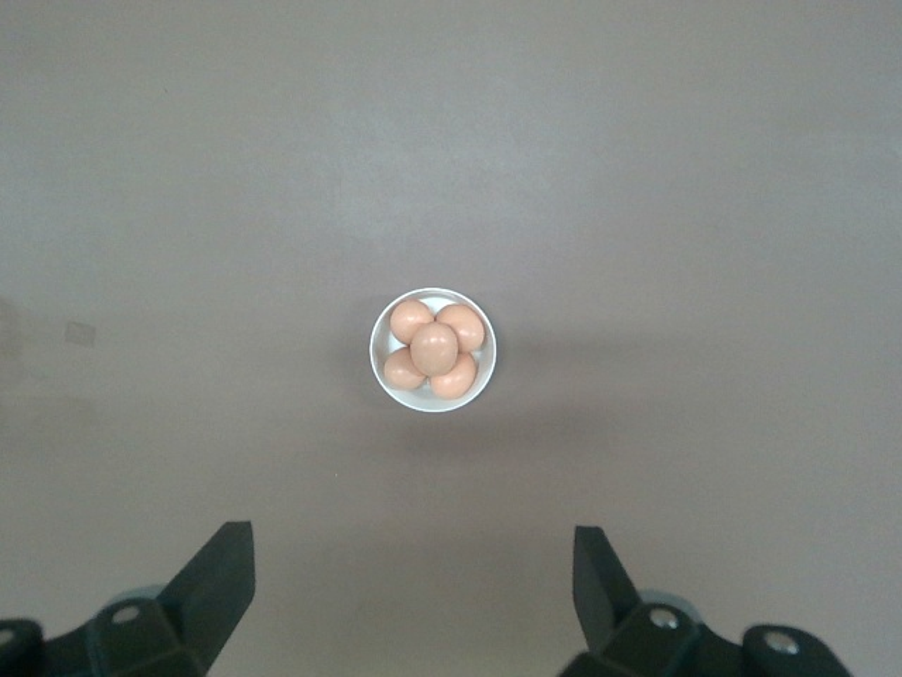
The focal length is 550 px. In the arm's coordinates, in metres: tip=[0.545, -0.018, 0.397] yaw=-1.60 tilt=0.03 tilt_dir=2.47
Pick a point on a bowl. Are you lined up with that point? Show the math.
Bowl: at (377, 354)
Going straight down, the gripper lands at: (446, 352)
Gap right in the picture ≈ -0.068 m
Gap up in the picture ≈ -0.006 m
Picture right, in the arm's axes = (cos(yaw), sin(yaw)) = (cos(-1.60), sin(-1.60)) = (-0.029, -1.000)
Picture up, in the arm's axes = (-sin(yaw), cos(yaw)) = (1.000, -0.029)
Move = gap right × picture right + gap up × picture up = -0.068 × (-0.029, -1.000) + (-0.006) × (1.000, -0.029) = (-0.004, 0.068) m
Goal = tip + move = (0.545, -0.018) + (-0.004, 0.068) = (0.541, 0.050) m
Distance to move = √((-0.004)² + 0.068²) = 0.068 m
Lined up (within 0.02 m)? 0.068 ≥ 0.02, so no
